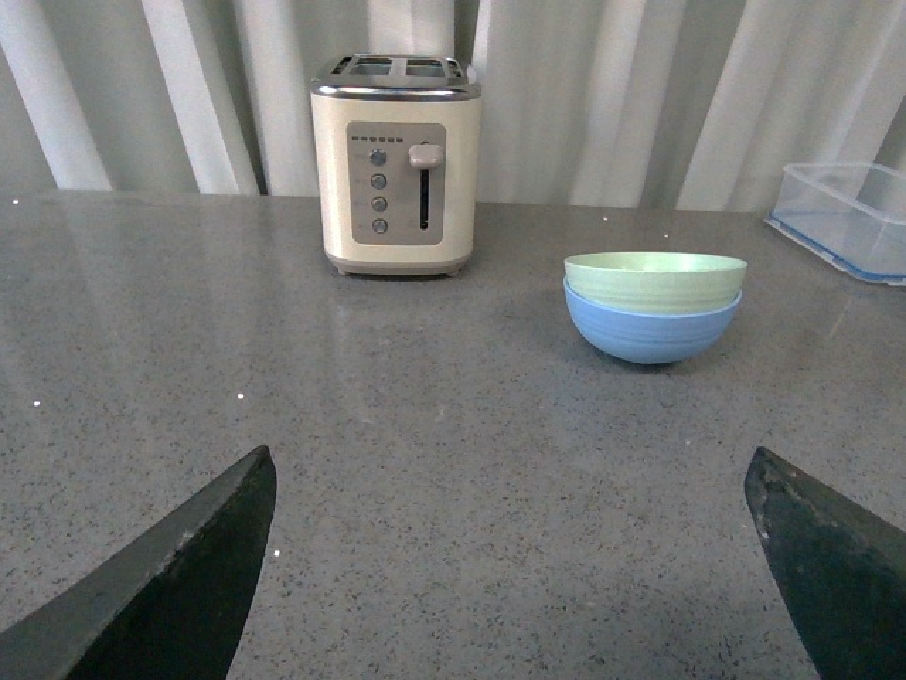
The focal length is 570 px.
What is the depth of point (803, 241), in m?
0.69
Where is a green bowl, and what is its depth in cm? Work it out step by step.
Position in the image: (633, 282)
Opposite edges: (569, 283), (741, 283)
Size in pixels = 741 - 569 = 172 px
Actual size: about 12.0 cm
Distance from the camera = focal length * actual size / size in pixels = 570 * 12.0 / 172 = 39.8 cm
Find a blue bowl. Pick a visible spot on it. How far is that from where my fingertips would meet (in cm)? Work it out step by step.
Where the fingertips would meet: pixel (502, 467), depth: about 10.2 cm
Blue bowl: pixel (630, 336), depth: about 41.0 cm
Ahead = object depth - fingertip depth = 41.0 - 10.2 = 30.8 cm
Right of the fingertips: about 12.0 cm
Down from the fingertips: about -3.0 cm
Total distance = sqrt(ahead^2 + right^2 + down^2) = sqrt(30.8^2 + 12.0^2 + (-3.0)^2) = 33.2 cm
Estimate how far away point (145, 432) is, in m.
0.37
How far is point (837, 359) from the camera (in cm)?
47.4
